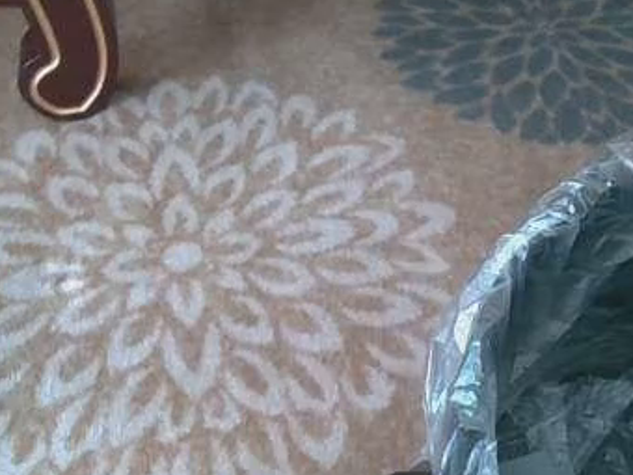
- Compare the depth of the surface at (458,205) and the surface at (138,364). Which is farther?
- the surface at (458,205)
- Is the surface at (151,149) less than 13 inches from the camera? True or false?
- false
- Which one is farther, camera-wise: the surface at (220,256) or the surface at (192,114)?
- the surface at (192,114)
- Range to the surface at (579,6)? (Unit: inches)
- 33.0 inches
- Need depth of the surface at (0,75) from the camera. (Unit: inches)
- 30.5 inches
